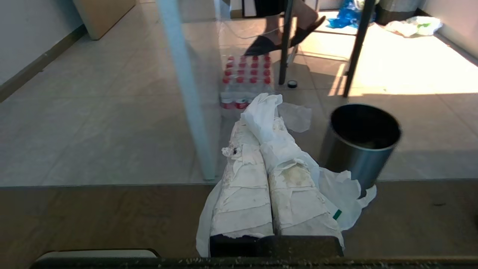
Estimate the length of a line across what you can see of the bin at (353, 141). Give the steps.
Real span ≈ 18.0 cm
Edges: (328, 127), (386, 161)
Span in the image = √((386 - 328)² + (161 - 127)²) = 67 px
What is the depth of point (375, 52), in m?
1.62
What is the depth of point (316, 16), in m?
1.37
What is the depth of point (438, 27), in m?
1.70
